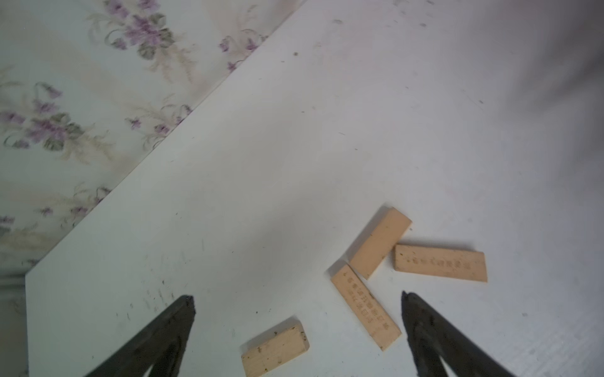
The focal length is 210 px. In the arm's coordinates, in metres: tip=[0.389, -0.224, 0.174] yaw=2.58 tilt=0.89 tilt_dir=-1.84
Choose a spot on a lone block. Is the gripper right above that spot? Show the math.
Lone block: pixel (274, 345)
Going straight down, the gripper lands at: (344, 286)
Error right in the image ≈ -0.080 m
Error up in the image ≈ -0.055 m
Image right, in the arm's axes = (cos(yaw), sin(yaw)) = (cos(2.58), sin(2.58)) = (-0.846, 0.533)
Image up, in the arm's axes = (-sin(yaw), cos(yaw)) = (-0.533, -0.846)
Move = error right × image right + error up × image up = -0.080 × (-0.846, 0.533) + (-0.055) × (-0.533, -0.846) = (0.097, 0.004) m
New position = tip + move = (0.389, -0.224) + (0.097, 0.004) = (0.486, -0.220) m
Distance to move = √(0.097² + 0.004²) = 0.097 m
Lined up (within 0.02 m)? 0.097 ≥ 0.02, so no
